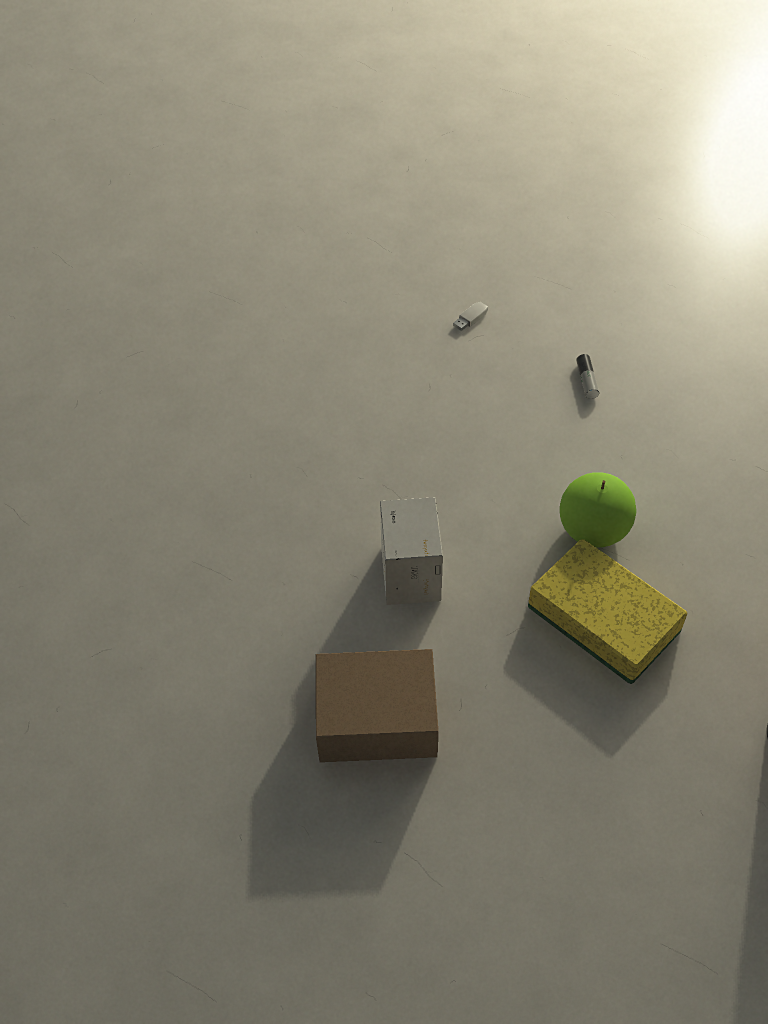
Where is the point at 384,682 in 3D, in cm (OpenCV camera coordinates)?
(0.0, 13.6, 91.2)

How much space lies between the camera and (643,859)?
871mm

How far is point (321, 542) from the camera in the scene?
3.455 ft

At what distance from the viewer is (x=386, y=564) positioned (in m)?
0.959

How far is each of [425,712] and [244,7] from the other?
114.2 centimetres

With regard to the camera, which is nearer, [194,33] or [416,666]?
[416,666]

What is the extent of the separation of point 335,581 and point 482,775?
0.223m

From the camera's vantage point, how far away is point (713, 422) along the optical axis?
1132mm

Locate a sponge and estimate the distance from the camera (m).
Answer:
(606, 610), 0.968 m

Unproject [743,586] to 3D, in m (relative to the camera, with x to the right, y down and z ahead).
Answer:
(0.319, 0.066, 1.016)

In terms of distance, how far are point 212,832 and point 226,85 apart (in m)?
1.009

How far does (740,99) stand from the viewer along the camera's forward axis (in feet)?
4.770

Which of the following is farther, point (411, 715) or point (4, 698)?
point (4, 698)

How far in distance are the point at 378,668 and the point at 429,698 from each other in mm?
49

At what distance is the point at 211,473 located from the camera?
3.623 ft

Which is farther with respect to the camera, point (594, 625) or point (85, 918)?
point (594, 625)

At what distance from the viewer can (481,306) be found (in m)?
1.224

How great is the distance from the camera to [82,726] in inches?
37.24
